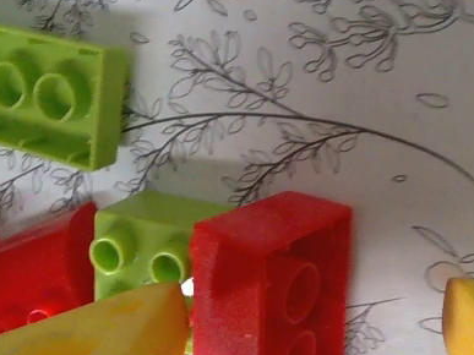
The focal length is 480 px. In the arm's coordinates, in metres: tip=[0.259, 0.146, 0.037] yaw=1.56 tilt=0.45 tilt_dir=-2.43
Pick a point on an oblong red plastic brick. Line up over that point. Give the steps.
Oblong red plastic brick: pixel (271, 299)
Spot straight below the gripper: (334, 274)
Error right in the picture ≈ -0.008 m
Error up in the picture ≈ 0.002 m
Picture right, in the arm's axes = (cos(yaw), sin(yaw)) = (cos(1.56), sin(1.56)) = (0.011, 1.000)
Picture up, in the arm's axes = (-sin(yaw), cos(yaw)) = (-1.000, 0.011)
Move = error right · picture right + error up · picture up = -0.008 · (0.011, 1.000) + 0.002 · (-1.000, 0.011) = (-0.002, -0.008) m
New position = tip + move = (0.259, 0.146) + (-0.002, -0.008) = (0.257, 0.138) m
Length of the move = √((-0.002)² + (-0.008)²) = 0.008 m
Lined up already (within 0.02 m)? 0.008 < 0.02, so yes
